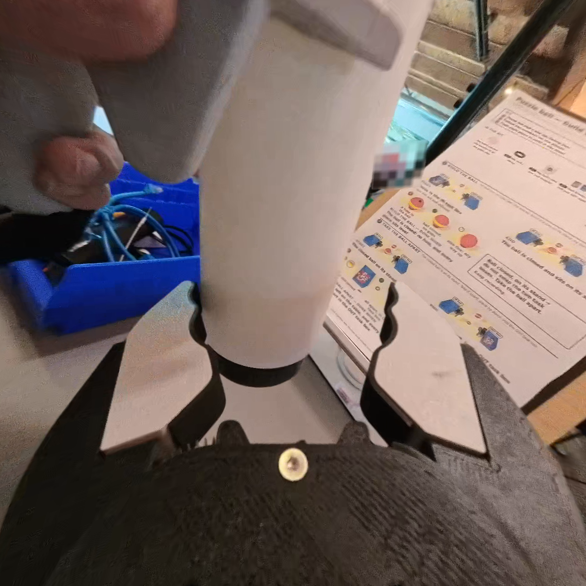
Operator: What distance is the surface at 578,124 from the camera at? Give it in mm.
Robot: 336
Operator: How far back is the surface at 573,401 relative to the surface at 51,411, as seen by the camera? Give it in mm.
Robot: 55
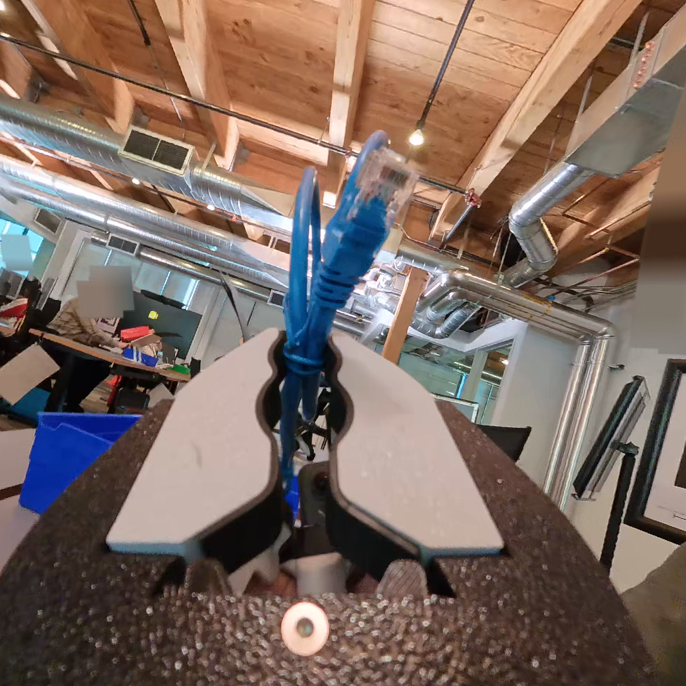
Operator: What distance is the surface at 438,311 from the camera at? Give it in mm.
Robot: 4833
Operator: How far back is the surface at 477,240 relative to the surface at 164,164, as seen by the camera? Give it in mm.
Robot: 888
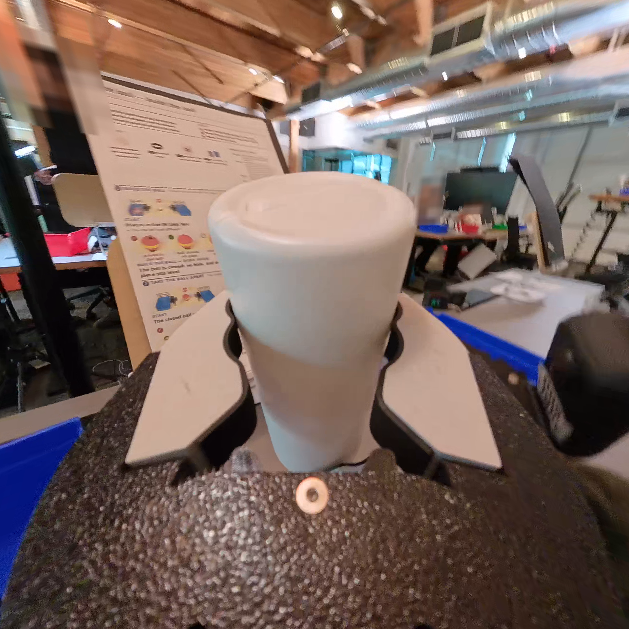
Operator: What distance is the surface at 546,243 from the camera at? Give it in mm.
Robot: 965
